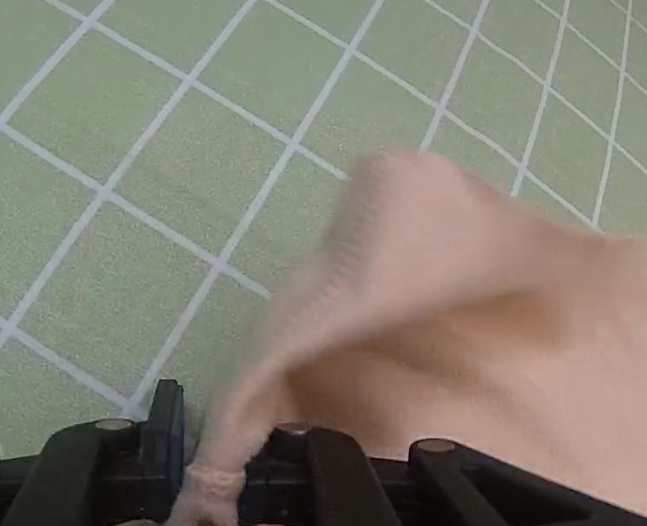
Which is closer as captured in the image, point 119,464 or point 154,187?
point 119,464

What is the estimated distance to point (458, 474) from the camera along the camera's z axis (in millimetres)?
91

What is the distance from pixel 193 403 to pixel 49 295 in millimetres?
49

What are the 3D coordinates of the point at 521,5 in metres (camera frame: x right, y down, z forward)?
(0.093, -0.113, 0.269)

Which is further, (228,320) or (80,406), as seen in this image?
(228,320)

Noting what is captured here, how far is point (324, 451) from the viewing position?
100mm

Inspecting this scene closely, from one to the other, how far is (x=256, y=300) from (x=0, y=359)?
0.239 ft

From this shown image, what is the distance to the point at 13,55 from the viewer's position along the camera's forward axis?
178 mm

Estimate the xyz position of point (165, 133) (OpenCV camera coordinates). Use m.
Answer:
(-0.047, -0.039, 0.189)

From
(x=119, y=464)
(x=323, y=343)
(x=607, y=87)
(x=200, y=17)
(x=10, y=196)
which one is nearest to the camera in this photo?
(x=119, y=464)

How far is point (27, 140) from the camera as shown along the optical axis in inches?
6.81

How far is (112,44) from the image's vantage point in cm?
19.2

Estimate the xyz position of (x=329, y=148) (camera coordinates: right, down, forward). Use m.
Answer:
(0.002, -0.037, 0.208)

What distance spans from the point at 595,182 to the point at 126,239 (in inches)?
7.33

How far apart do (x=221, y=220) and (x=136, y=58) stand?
0.060m

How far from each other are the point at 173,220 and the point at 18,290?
0.158 ft

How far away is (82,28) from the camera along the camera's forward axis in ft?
0.622

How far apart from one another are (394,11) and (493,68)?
46 millimetres

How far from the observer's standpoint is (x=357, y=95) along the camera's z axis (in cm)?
21.9

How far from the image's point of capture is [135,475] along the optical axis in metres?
0.095

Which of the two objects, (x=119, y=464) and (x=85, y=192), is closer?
(x=119, y=464)

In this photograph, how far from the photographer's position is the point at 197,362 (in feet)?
0.569

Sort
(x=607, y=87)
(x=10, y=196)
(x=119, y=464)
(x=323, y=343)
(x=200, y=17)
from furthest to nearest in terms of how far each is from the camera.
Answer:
1. (x=607, y=87)
2. (x=200, y=17)
3. (x=10, y=196)
4. (x=323, y=343)
5. (x=119, y=464)
